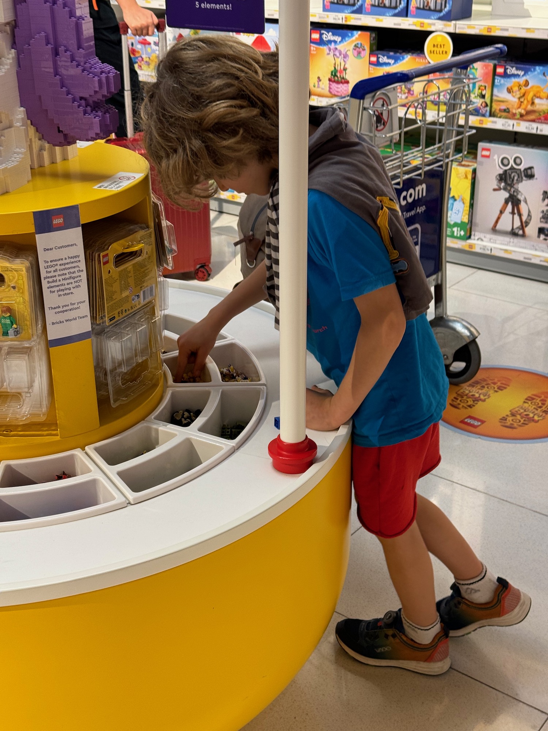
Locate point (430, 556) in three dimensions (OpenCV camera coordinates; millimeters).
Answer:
(400, 487, 1984)

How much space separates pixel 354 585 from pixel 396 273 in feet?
3.17

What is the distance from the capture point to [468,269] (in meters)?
3.96

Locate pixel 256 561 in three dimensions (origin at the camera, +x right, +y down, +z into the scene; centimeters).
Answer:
(-3, 29, 114)

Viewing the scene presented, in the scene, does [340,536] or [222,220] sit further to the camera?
[222,220]

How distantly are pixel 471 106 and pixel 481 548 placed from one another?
4.67 ft

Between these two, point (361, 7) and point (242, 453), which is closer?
point (242, 453)

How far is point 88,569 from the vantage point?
1.00 m

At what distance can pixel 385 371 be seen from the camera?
4.52ft

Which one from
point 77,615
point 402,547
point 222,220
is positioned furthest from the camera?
point 222,220

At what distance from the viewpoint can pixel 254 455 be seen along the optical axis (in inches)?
50.6

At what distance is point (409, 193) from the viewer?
8.04 feet

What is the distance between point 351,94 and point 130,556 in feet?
5.13

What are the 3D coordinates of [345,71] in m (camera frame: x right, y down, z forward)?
(0.38, -1.54, 4.07)

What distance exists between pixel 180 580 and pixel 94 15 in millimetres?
3057

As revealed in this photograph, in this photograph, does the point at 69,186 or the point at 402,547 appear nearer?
the point at 69,186

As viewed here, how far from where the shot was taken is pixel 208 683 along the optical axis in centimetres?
116

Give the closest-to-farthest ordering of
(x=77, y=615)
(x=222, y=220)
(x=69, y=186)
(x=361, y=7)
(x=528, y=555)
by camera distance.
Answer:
1. (x=77, y=615)
2. (x=69, y=186)
3. (x=528, y=555)
4. (x=361, y=7)
5. (x=222, y=220)

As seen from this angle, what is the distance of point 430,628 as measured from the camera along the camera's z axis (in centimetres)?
163

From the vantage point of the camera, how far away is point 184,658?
3.65 feet

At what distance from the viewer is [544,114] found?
3518 mm

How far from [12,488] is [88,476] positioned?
0.11m

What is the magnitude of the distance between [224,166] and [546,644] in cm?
127
